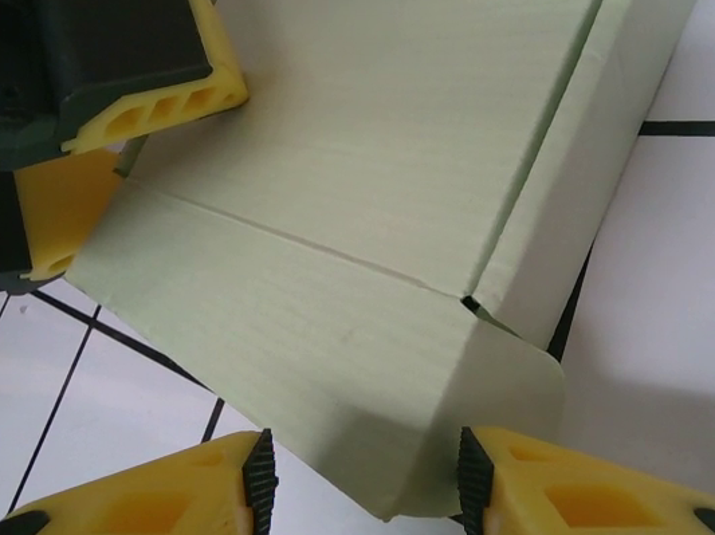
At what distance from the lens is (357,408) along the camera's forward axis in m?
0.10

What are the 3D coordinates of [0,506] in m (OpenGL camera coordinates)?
(-0.157, -0.105, -0.232)

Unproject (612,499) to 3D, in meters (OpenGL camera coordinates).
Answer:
(0.033, -0.030, -0.069)

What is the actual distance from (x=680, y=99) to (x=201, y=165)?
0.13m

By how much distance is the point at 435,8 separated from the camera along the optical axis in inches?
4.99

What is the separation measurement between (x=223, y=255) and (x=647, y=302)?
4.03 inches

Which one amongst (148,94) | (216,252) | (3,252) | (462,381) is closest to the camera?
(462,381)

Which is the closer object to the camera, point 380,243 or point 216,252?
point 380,243

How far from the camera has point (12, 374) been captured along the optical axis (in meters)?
0.27

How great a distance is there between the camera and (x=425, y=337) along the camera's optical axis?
0.10 m

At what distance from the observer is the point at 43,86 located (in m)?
0.11

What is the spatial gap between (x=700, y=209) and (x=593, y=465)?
0.07 meters

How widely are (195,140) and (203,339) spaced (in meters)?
0.07

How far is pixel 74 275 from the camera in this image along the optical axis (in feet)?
0.61

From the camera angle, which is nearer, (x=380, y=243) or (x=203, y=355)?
(x=380, y=243)

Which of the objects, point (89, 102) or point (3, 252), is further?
point (3, 252)

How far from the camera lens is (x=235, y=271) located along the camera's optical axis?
0.14 m

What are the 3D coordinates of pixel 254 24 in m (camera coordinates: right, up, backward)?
(-0.034, 0.079, -0.171)

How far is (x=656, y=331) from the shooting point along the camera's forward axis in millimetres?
112

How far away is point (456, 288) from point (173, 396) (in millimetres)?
133

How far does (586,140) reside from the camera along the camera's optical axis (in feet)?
0.34

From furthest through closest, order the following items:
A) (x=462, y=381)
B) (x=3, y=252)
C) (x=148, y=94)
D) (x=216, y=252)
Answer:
(x=3, y=252) > (x=216, y=252) > (x=148, y=94) > (x=462, y=381)
